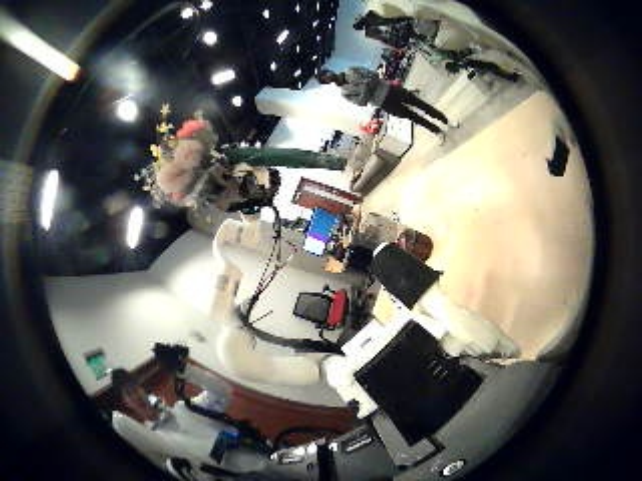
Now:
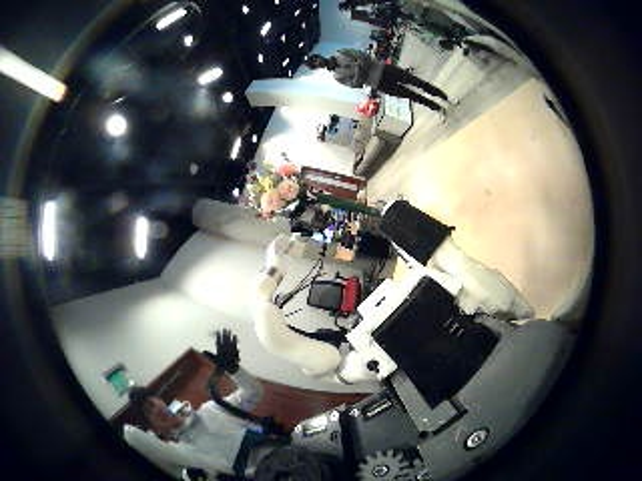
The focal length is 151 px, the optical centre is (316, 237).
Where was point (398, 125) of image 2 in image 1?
[398, 145]
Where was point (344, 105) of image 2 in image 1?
[348, 121]
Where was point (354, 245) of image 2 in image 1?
[344, 258]
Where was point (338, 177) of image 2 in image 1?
[334, 191]
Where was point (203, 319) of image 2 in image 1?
[187, 319]
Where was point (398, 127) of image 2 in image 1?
[397, 147]
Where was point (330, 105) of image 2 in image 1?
[335, 119]
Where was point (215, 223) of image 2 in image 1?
[209, 224]
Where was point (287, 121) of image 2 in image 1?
[292, 132]
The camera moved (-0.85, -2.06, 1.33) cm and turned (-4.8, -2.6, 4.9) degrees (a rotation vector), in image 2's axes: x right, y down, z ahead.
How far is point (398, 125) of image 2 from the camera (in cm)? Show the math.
Same point in image 1: (398, 145)
Lens distortion: too large to triangulate
Estimated depth ≈ 200.5 cm
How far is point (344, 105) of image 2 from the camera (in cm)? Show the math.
Same point in image 1: (348, 121)
Lens distortion: too large to triangulate
Estimated depth ≈ 272.9 cm
